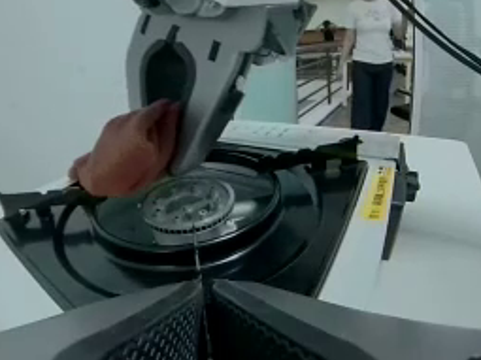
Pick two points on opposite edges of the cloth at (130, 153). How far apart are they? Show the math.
Actual span ≈ 4.5 cm
Edge pixels: (113, 120), (146, 185)
Span in pixels = √((146 − 113)² + (185 − 120)²) = 73 px
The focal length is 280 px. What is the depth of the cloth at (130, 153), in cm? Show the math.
Distance = focal length × actual span / span in pixels = 280 × 4.5 / 73 = 17.3 cm
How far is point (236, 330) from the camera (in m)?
0.083
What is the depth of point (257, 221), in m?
0.159
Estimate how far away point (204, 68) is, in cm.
17.0
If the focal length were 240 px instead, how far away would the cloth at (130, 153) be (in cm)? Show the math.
Distance = focal length × actual span / span in pixels = 240 × 4.5 / 73 = 14.8 cm
